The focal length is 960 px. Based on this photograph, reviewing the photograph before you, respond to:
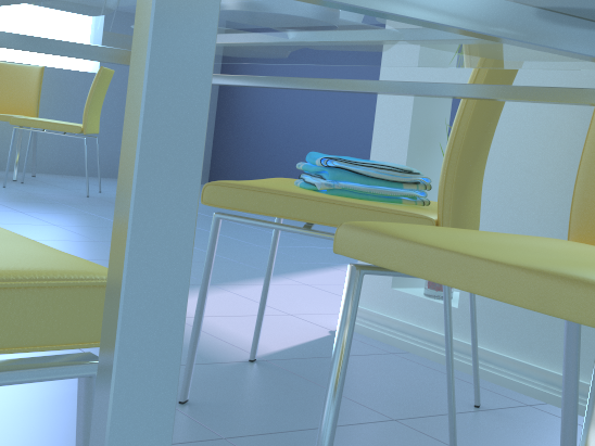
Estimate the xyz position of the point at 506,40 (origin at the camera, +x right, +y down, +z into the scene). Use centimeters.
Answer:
(14, -12, 63)

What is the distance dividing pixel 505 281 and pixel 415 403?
3.10ft

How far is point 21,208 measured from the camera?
4.17 metres

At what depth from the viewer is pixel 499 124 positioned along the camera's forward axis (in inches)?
81.9

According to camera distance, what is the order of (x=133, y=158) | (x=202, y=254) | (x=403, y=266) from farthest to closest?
(x=202, y=254) > (x=403, y=266) > (x=133, y=158)

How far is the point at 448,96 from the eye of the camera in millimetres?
1113

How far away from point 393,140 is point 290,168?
157 inches

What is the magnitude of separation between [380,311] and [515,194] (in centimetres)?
49

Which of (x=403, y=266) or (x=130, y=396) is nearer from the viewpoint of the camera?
(x=130, y=396)

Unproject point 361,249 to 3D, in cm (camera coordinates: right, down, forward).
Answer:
(7, 3, 110)

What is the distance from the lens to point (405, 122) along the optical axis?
231 centimetres

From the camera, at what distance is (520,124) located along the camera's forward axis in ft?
6.68

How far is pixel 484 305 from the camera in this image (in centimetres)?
210

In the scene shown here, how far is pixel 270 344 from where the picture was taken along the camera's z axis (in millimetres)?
2160

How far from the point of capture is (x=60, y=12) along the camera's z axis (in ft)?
3.34

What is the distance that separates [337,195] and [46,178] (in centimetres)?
467

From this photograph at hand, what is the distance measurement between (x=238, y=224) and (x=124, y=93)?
2355 mm

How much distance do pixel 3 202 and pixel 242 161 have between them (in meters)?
2.63

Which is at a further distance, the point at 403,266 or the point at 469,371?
the point at 469,371

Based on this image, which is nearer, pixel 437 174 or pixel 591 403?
pixel 591 403

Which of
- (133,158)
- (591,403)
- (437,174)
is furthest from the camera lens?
(437,174)

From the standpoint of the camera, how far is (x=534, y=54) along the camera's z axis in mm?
938

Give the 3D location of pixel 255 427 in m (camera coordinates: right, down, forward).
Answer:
(-0.07, 0.33, 1.56)
